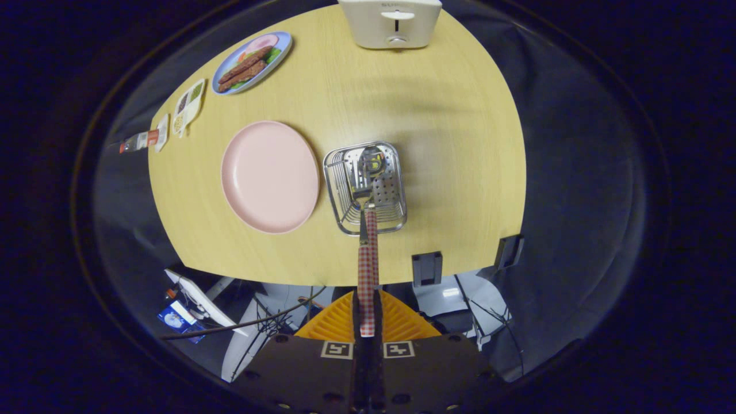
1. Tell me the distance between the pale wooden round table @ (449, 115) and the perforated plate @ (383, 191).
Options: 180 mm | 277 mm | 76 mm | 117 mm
180 mm
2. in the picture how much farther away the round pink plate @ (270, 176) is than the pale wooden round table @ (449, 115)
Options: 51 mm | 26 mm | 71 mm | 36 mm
36 mm
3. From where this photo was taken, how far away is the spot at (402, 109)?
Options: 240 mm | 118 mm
240 mm
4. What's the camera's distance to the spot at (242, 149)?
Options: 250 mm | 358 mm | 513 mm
250 mm
